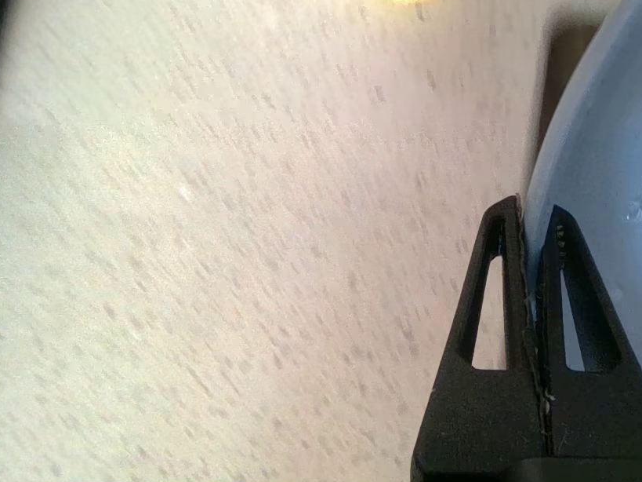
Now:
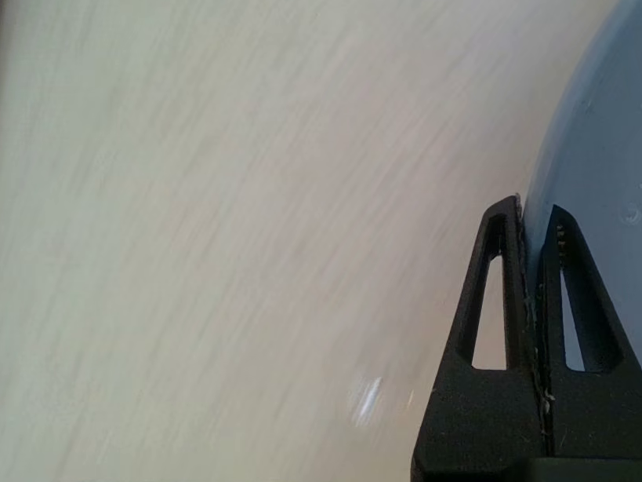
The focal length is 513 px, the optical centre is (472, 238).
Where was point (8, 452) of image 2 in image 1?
out of view
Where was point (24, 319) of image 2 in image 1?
out of view
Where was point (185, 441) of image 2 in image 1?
out of view
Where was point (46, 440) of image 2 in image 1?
out of view
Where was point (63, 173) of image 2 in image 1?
out of view
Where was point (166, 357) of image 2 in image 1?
out of view
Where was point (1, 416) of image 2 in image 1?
out of view
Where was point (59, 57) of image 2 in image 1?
out of view
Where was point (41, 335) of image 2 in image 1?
out of view
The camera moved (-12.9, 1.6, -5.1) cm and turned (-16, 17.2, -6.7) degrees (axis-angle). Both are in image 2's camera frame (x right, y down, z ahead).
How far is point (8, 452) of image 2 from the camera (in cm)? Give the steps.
Same point in image 1: out of view, so can't triangulate
Estimated depth ~ 22.7 cm
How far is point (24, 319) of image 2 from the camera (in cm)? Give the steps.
Same point in image 1: out of view, so can't triangulate
Estimated depth ~ 22.1 cm
